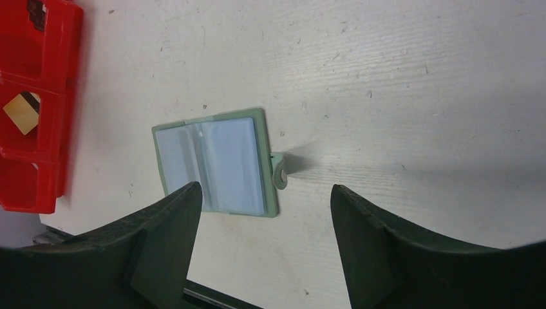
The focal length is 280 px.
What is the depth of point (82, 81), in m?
0.41
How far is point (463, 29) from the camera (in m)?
0.17
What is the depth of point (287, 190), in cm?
25.9
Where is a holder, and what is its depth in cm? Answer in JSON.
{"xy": [263, 190], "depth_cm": 26.8}
